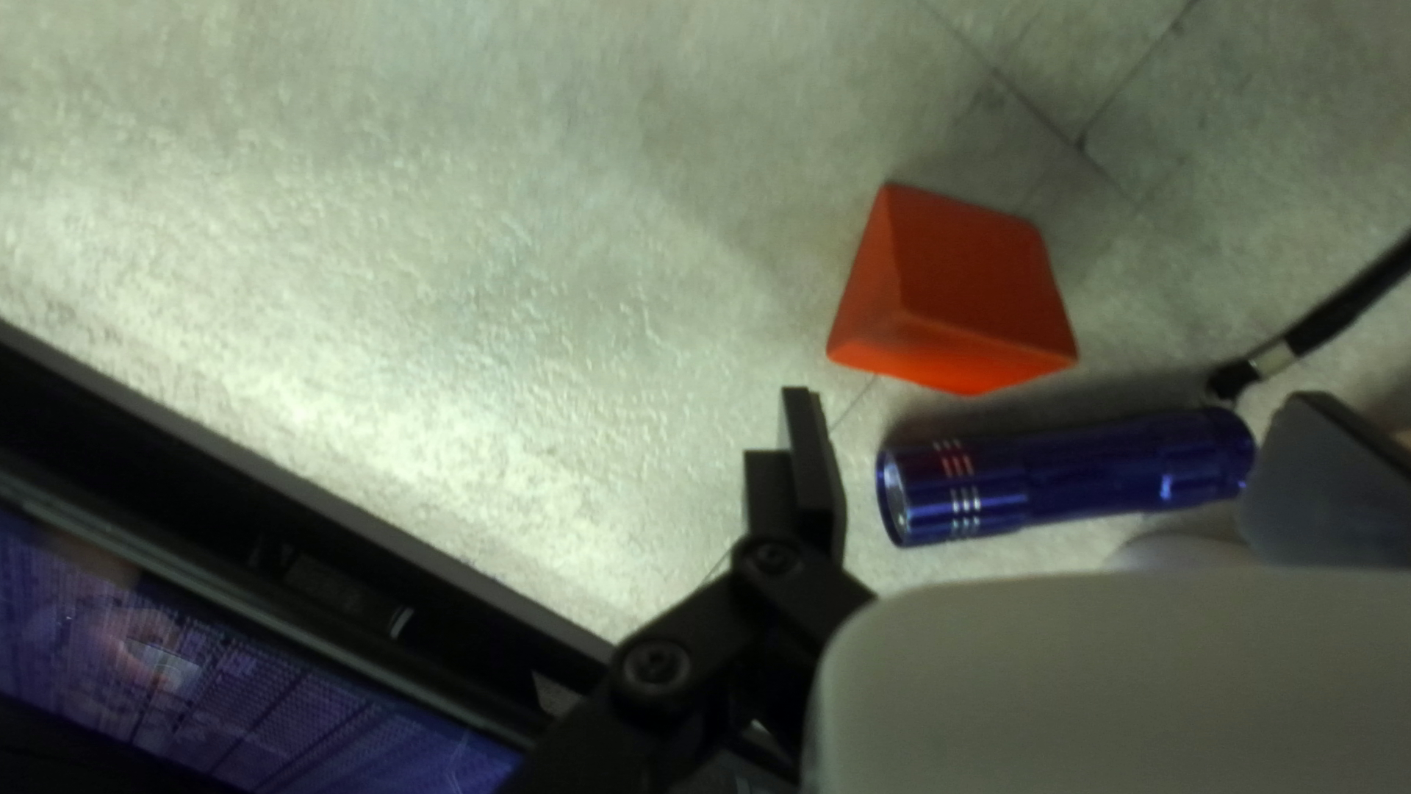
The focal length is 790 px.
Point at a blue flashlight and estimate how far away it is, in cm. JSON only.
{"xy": [1065, 475], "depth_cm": 18.5}
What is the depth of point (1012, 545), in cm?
21.7
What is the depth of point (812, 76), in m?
0.169
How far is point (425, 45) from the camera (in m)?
0.159
